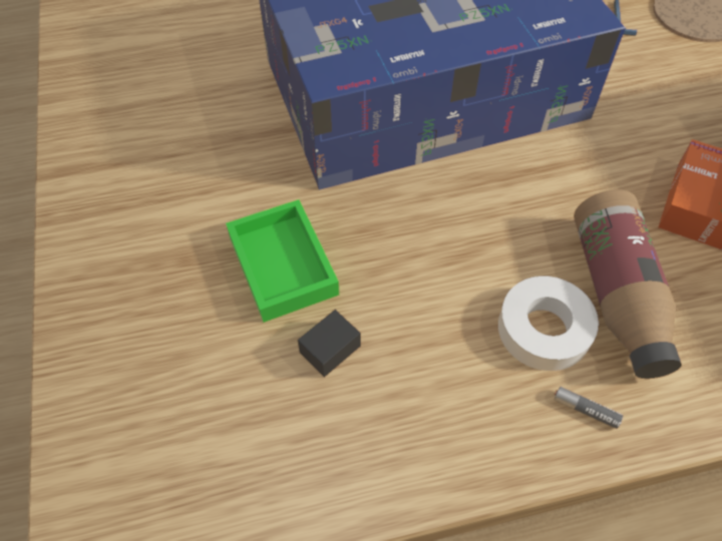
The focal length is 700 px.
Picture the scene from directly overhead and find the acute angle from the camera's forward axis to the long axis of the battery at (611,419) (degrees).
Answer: ~61°
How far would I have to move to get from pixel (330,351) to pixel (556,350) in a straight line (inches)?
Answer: ~6.0 inches
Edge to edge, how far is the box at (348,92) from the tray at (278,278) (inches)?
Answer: ~1.1 inches
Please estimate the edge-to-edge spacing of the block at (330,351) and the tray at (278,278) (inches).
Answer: ~0.8 inches
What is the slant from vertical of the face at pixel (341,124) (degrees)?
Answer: ~0°
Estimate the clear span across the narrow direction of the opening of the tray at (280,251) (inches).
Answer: ~2.0 inches
